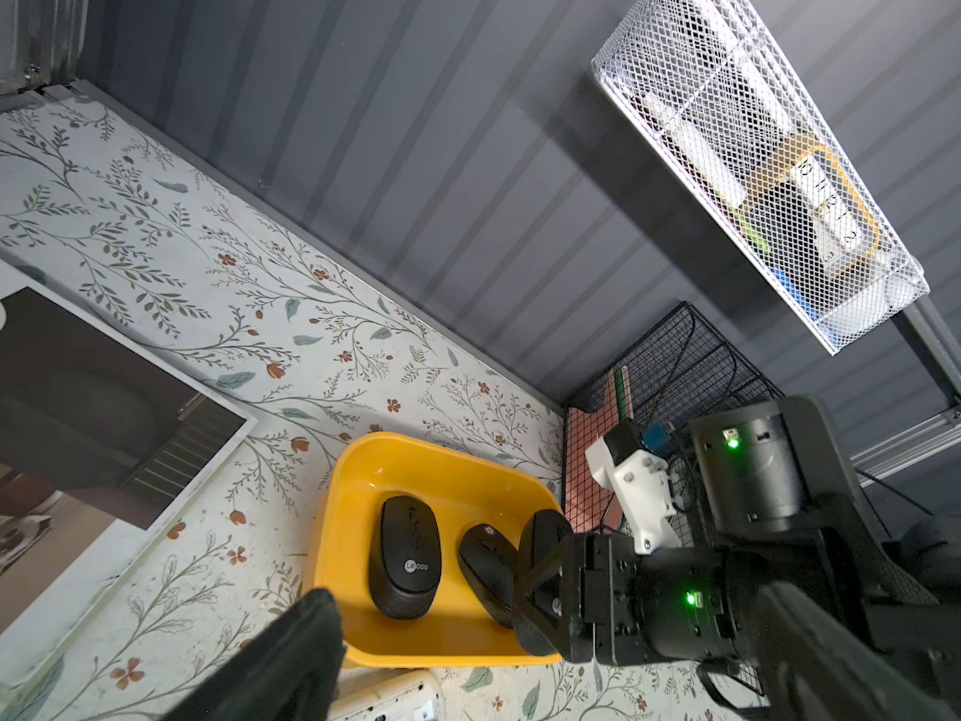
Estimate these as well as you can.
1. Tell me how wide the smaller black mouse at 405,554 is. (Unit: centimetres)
5.8 cm
